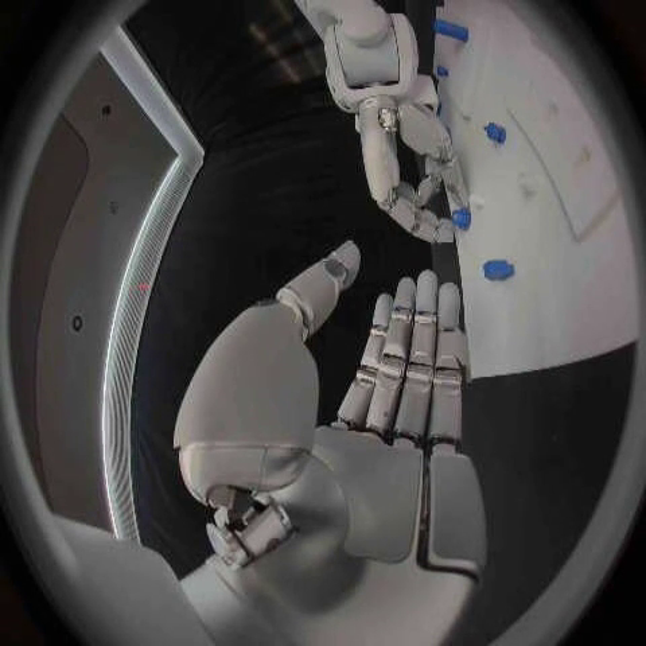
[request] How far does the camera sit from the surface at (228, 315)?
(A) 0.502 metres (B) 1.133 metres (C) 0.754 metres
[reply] C
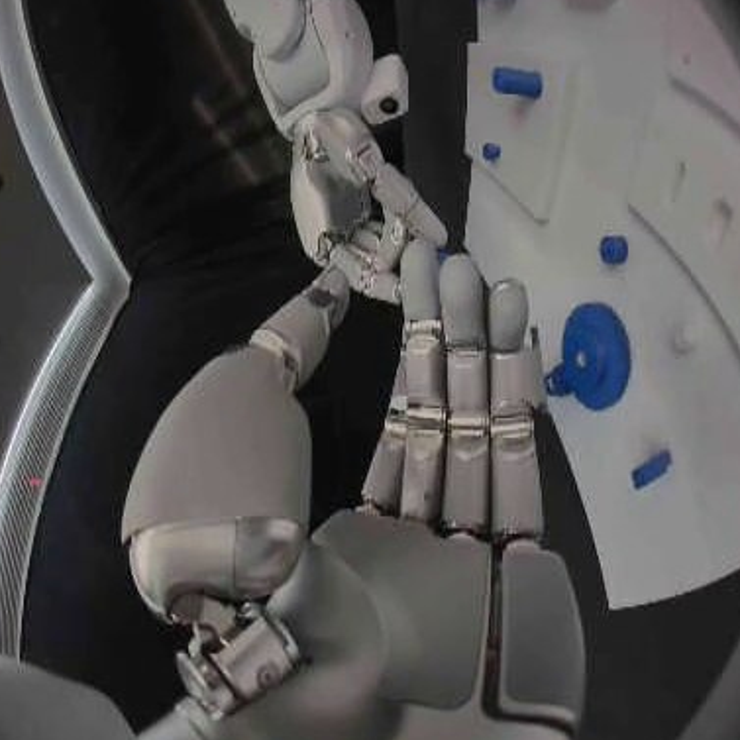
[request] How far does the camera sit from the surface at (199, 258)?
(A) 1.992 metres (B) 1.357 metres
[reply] B
